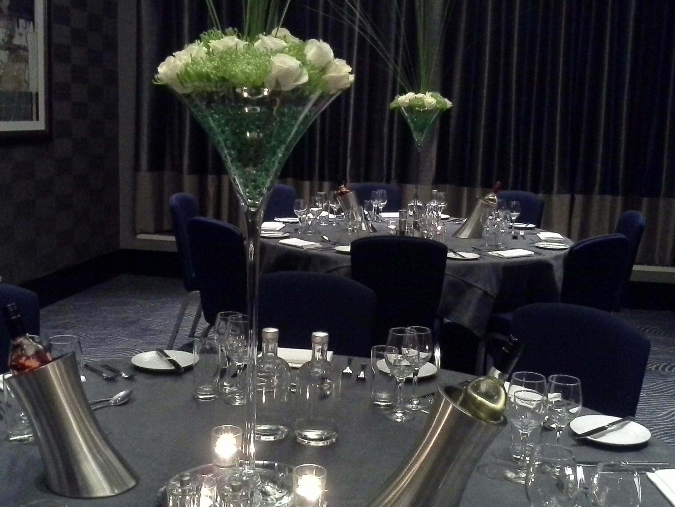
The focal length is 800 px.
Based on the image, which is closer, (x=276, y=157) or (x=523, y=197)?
(x=276, y=157)

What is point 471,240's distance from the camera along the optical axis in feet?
13.2

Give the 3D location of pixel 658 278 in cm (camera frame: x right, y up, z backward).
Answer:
(237, -18, -590)

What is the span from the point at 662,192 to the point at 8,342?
491 cm

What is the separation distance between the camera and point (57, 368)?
1310mm

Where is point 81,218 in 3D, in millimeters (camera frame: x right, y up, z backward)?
(-1913, 265, -6024)

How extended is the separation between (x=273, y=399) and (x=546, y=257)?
219 centimetres

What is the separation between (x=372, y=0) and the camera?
5.96 m

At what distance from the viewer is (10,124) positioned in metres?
5.04

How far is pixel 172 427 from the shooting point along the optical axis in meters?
1.61

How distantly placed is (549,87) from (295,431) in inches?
190

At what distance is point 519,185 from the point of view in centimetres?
598

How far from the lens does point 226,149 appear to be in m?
1.38

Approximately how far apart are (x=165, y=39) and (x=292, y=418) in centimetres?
516

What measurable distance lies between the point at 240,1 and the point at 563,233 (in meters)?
3.02

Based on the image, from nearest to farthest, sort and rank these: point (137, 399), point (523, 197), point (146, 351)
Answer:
1. point (137, 399)
2. point (146, 351)
3. point (523, 197)

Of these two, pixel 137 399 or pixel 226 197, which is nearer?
pixel 137 399

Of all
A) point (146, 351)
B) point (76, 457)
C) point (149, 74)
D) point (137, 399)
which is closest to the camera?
point (76, 457)

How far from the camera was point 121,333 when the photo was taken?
4921 mm

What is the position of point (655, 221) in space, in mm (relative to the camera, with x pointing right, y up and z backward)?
(2347, 239, -5894)

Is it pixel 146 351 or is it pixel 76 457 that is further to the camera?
pixel 146 351

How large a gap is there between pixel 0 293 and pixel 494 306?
2.14m

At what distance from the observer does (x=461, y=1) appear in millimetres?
5840
